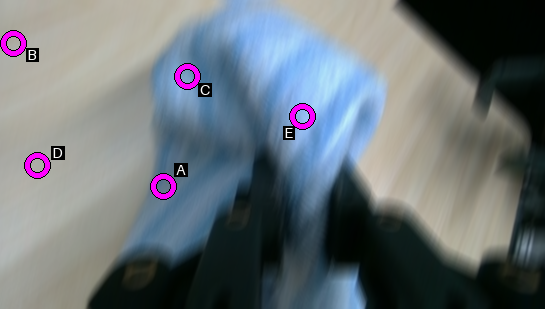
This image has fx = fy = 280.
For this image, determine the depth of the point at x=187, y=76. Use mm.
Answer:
115 millimetres
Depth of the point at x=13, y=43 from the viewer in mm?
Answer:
174 millimetres
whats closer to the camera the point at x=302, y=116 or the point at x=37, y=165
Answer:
the point at x=302, y=116
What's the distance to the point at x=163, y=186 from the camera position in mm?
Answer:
161 millimetres
